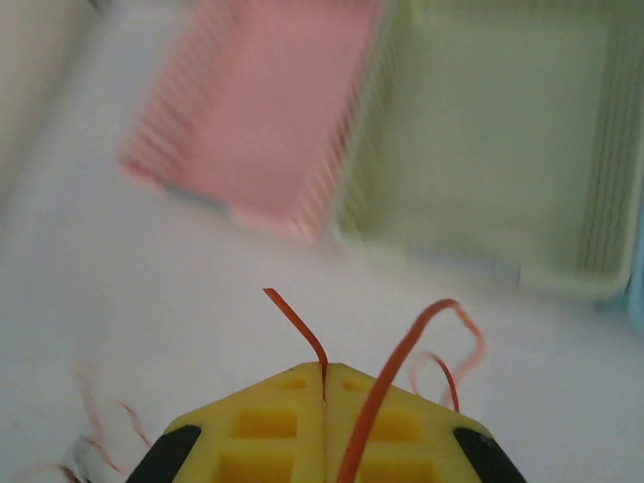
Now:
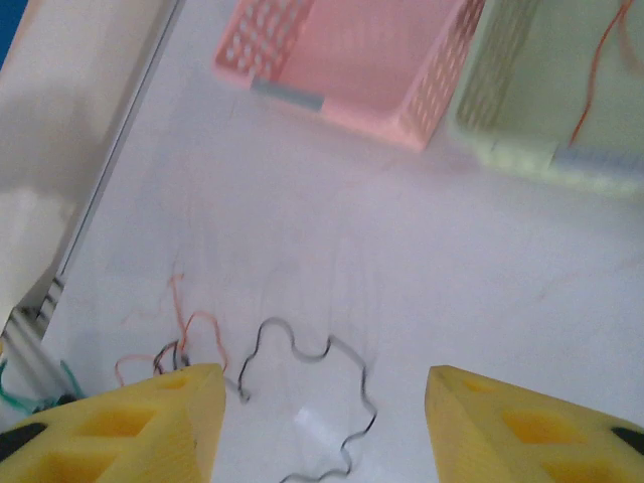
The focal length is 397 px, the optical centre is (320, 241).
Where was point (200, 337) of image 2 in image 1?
[116, 428]
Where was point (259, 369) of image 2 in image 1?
hidden
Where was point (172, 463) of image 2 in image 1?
on the gripper
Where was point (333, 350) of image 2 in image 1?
hidden
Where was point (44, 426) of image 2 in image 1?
on the gripper
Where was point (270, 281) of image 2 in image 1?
[187, 363]
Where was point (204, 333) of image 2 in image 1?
[120, 423]
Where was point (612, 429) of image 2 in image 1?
on the gripper
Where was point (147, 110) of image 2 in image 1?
[37, 197]
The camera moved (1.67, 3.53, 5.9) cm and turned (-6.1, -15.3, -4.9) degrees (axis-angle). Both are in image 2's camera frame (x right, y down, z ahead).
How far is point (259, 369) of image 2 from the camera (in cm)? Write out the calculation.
In image 1: hidden, so can't triangulate
Depth by eye ≈ 37.8 cm
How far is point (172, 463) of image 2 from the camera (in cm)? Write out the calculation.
In image 1: it moves with the camera, so can't triangulate
Depth by eye ≈ 6.5 cm
